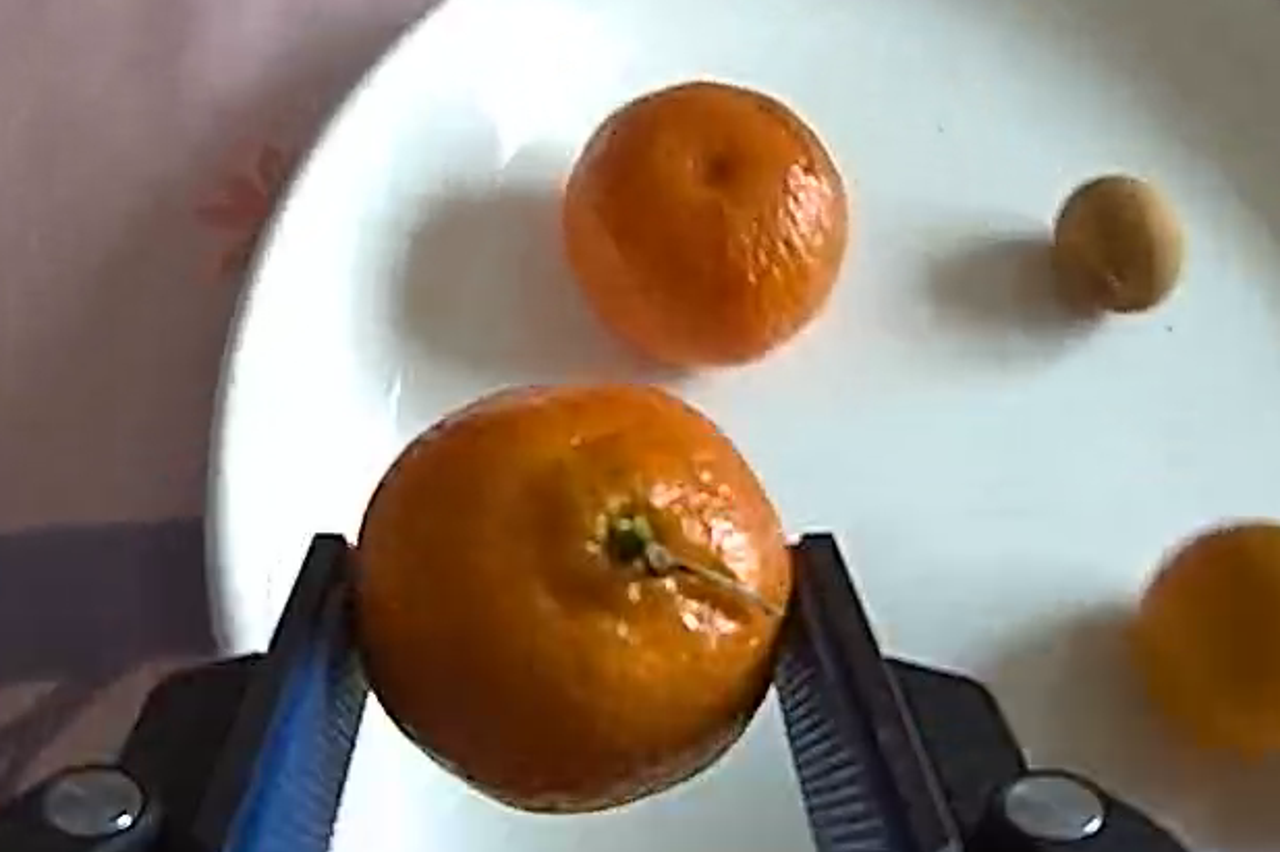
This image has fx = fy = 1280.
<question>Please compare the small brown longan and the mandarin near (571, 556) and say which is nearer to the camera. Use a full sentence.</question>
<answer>Of the small brown longan and the mandarin near (571, 556), the shallower in depth is the mandarin.</answer>
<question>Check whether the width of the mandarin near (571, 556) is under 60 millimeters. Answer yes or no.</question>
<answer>Yes.</answer>
